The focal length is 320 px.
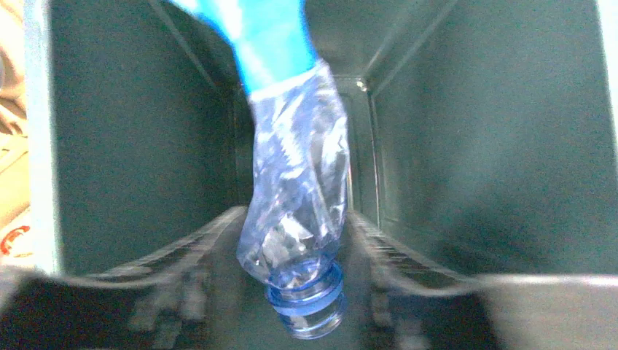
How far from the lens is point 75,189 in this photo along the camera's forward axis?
14.2 cm

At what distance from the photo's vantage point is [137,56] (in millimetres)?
206

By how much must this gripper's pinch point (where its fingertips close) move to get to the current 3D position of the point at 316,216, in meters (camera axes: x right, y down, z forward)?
(0.010, -0.002, -0.022)

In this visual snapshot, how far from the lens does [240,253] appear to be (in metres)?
0.130

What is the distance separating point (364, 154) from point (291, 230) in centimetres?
37.1

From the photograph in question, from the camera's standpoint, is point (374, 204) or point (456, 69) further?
point (374, 204)

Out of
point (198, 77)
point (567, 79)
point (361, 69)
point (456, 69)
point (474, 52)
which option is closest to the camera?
point (567, 79)

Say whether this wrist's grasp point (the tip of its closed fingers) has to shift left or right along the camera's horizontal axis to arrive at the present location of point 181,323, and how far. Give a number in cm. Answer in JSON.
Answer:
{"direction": "left", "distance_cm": 2.5}

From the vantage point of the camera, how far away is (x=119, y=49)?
0.187m

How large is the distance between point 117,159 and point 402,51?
1.005ft

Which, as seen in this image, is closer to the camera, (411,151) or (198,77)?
(198,77)

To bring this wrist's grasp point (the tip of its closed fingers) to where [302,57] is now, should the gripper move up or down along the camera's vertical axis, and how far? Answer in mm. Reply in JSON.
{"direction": "up", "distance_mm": 69}

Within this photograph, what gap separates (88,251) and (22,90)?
227 mm

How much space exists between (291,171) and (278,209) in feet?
0.053

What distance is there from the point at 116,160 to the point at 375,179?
1.213 feet

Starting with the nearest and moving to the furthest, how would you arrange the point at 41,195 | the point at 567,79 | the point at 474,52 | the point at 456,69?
the point at 41,195 < the point at 567,79 < the point at 474,52 < the point at 456,69

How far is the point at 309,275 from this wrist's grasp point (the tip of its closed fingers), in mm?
31

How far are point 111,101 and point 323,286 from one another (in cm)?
15.3

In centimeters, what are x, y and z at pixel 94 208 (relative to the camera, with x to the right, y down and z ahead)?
(-10.5, 1.5, 15.2)

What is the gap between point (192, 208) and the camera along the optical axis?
279 mm

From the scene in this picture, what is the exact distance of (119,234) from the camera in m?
0.170

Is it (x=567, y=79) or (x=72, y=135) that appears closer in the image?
(x=72, y=135)

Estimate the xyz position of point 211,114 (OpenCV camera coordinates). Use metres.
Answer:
(-0.113, -0.073, 0.367)

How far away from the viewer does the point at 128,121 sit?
191mm

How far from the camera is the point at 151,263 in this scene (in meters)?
0.082

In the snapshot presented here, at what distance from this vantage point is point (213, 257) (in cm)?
10.1

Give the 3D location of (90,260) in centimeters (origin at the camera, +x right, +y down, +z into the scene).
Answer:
(-10.2, 3.9, 14.6)
